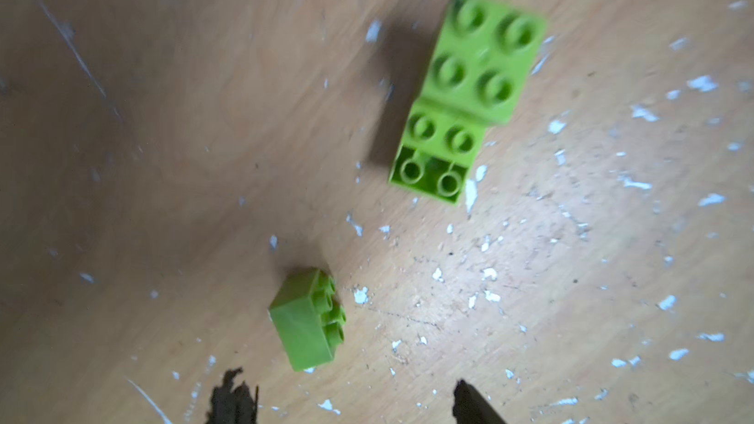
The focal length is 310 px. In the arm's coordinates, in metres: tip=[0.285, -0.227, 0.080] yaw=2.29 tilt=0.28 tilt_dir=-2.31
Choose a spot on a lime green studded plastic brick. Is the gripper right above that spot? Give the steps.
Lime green studded plastic brick: pixel (307, 316)
Going straight down, the gripper lands at: (352, 300)
Offset right in the image ~ -0.019 m
Offset up in the image ~ 0.005 m, ignoring height (the point only appears below the landing spot because of the viewpoint)
Image right, in the arm's axes = (cos(yaw), sin(yaw)) = (cos(2.29), sin(2.29)) = (-0.659, 0.752)
Image up, in the arm's axes = (-sin(yaw), cos(yaw)) = (-0.752, -0.659)
Move = offset right * image right + offset up * image up = -0.019 * (-0.659, 0.752) + 0.005 * (-0.752, -0.659) = (0.009, -0.018) m
Target = tip + move = (0.285, -0.227) + (0.009, -0.018) = (0.294, -0.245) m
Length of the move = sqrt(0.009**2 + (-0.018)**2) = 0.02012 m
Lined up (within 0.02 m)? 0.02012 >= 0.02, so no
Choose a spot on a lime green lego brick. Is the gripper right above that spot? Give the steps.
Lime green lego brick: pixel (491, 36)
Going straight down, the gripper lands at: (352, 300)
Offset right in the image ~ 0.048 m
Offset up in the image ~ 0.106 m
Image right, in the arm's axes = (cos(yaw), sin(yaw)) = (cos(2.29), sin(2.29)) = (-0.659, 0.752)
Image up, in the arm's axes = (-sin(yaw), cos(yaw)) = (-0.752, -0.659)
Move = offset right * image right + offset up * image up = 0.048 * (-0.659, 0.752) + 0.106 * (-0.752, -0.659) = (-0.111, -0.034) m
Target = tip + move = (0.285, -0.227) + (-0.111, -0.034) = (0.174, -0.261) m
Length of the move = sqrt((-0.111)**2 + (-0.034)**2) = 0.116 m
Lined up (within 0.02 m)? 0.116 >= 0.02, so no
